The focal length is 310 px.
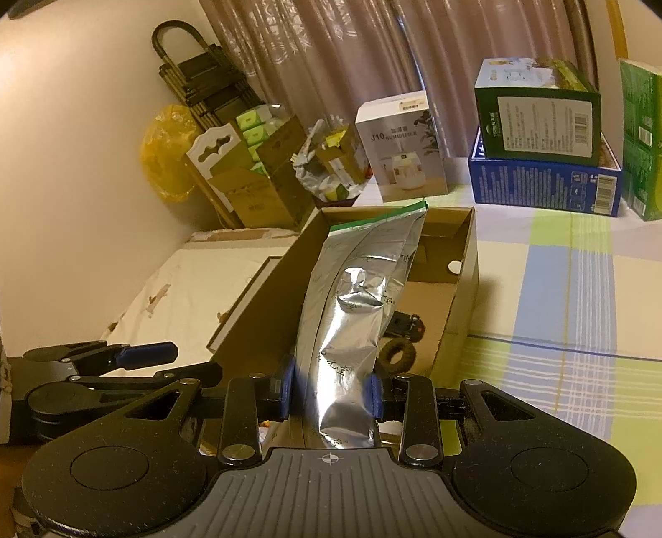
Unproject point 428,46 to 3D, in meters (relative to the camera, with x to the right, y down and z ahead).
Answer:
(0.437, -1.014, 1.102)

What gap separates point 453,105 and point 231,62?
1.351 metres

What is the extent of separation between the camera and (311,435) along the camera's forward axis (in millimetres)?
100

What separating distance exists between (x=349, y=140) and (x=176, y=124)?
0.849 metres

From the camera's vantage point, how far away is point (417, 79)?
124.5 cm

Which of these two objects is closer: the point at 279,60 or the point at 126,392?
the point at 126,392

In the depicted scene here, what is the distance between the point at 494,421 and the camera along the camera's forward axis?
61mm

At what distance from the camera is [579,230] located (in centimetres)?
38.4

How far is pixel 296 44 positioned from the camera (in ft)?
4.417

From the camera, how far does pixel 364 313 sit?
12.2 cm

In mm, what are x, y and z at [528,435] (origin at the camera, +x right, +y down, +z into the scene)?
(45, 37, 53)

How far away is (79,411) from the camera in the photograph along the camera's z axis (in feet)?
0.334

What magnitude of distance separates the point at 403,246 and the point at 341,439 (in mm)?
87

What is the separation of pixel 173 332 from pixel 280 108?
42.69 inches

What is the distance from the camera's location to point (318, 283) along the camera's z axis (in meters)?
0.145

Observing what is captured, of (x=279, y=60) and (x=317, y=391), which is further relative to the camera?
(x=279, y=60)

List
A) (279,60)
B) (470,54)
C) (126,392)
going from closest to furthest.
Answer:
(126,392) < (470,54) < (279,60)
